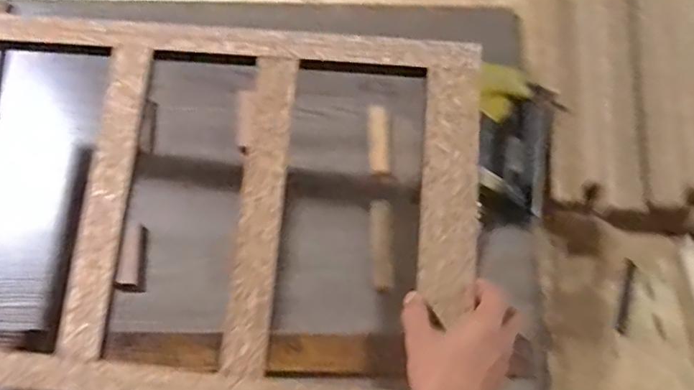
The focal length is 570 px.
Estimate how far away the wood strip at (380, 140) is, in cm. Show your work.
Endpoints: (377, 104), (379, 175)
Actual size ~ 9.4 cm
Size in pixels = sqrt((379 - 377)**2 + (175 - 104)**2) = 71 px
Distance = focal length * actual size / size in pixels = 570 * 9.4 / 71 = 75.5 cm
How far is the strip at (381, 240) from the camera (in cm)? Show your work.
Endpoints: (381, 199), (382, 292)
Actual size ~ 11.8 cm
Size in pixels = sqrt((382 - 381)**2 + (292 - 199)**2) = 93 px
Distance = focal length * actual size / size in pixels = 570 * 11.8 / 93 = 72.3 cm
